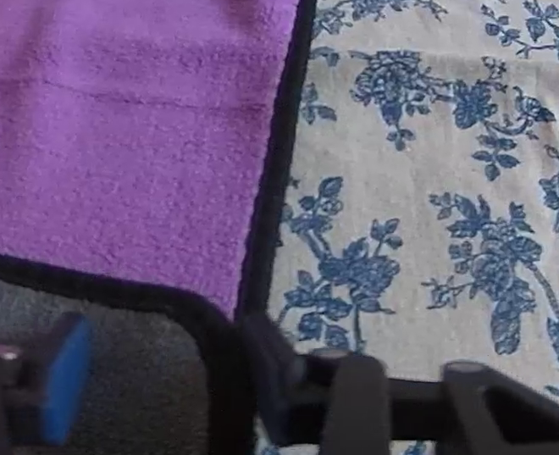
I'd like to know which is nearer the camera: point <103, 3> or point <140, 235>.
Point <140, 235> is closer to the camera.
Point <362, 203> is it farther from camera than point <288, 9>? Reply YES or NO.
NO
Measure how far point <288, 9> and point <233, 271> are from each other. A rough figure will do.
I get 5 in.
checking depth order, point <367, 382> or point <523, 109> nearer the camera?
Point <367, 382> is in front.
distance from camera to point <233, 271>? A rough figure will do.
Roughly 7 in.
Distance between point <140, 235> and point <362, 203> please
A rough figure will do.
Roughly 3 in.
